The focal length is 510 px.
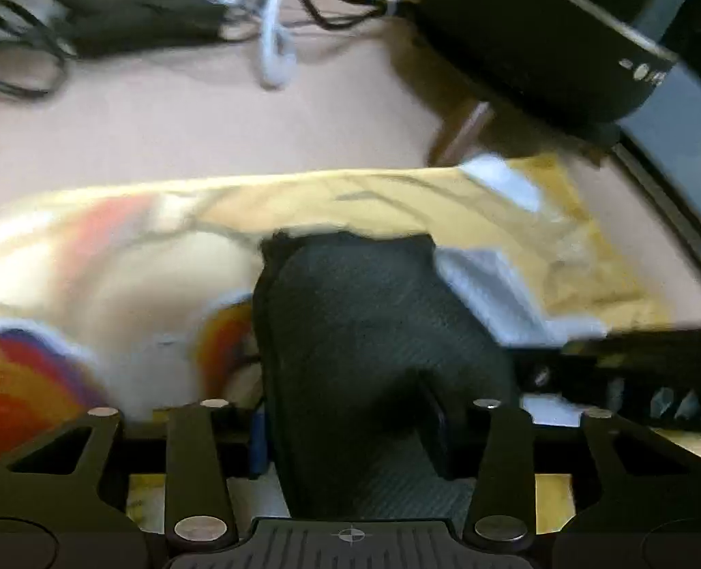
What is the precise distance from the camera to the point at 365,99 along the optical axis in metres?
0.35

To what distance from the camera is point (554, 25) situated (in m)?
0.25

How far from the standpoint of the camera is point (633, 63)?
254 millimetres

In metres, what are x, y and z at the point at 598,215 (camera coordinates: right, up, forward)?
(0.197, 0.053, 0.371)

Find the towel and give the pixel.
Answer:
[493, 279]

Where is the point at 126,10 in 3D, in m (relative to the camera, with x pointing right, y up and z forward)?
(-0.142, 0.171, 0.267)

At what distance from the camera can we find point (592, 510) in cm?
6.2

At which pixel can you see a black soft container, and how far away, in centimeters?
(363, 326), 13.1 centimeters

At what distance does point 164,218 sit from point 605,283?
0.897 feet

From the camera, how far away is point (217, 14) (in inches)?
12.21

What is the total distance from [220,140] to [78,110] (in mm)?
86

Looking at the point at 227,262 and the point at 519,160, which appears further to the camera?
the point at 519,160

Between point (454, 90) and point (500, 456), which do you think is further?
point (454, 90)

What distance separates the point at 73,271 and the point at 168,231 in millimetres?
48

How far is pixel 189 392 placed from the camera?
17.9 centimetres

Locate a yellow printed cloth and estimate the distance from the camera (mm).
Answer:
(575, 244), 328 mm

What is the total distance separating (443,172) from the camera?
317 millimetres

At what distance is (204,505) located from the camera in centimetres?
6.8

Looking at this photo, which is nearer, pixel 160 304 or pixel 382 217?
pixel 160 304

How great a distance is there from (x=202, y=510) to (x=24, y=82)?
0.29 m
